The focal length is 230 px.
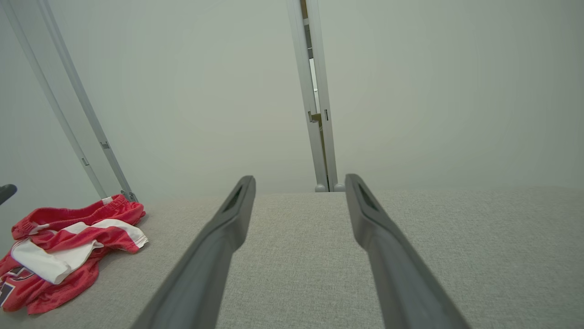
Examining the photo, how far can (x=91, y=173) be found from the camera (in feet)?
3.328

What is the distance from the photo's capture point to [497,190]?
1.331 ft

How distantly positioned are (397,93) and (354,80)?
0.125m

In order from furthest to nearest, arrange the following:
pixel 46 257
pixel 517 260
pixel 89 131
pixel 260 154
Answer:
pixel 89 131
pixel 260 154
pixel 46 257
pixel 517 260

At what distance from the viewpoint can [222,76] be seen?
0.765 m

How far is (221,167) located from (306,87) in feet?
1.562

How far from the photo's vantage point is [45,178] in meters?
0.853

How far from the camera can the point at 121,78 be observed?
88.8 centimetres

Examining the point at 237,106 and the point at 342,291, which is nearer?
the point at 342,291

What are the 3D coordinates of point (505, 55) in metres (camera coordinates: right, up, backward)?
(0.521, 0.265, -0.535)

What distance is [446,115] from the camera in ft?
2.042

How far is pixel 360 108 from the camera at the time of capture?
68.3cm

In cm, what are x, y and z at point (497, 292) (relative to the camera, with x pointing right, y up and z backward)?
(21.4, -13.6, -22.8)

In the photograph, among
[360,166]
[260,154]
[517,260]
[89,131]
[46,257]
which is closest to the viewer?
[517,260]

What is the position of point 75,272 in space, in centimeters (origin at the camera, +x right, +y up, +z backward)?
(-35.0, -17.6, -34.3)

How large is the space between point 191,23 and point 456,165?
0.941 m

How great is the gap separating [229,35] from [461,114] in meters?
0.721

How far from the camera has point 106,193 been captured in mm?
1071

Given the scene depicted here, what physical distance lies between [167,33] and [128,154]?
61.3 centimetres

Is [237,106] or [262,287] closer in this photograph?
[262,287]

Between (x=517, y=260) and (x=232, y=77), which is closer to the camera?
(x=517, y=260)

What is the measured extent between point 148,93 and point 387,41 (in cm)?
87.2

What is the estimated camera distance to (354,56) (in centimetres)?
63.5
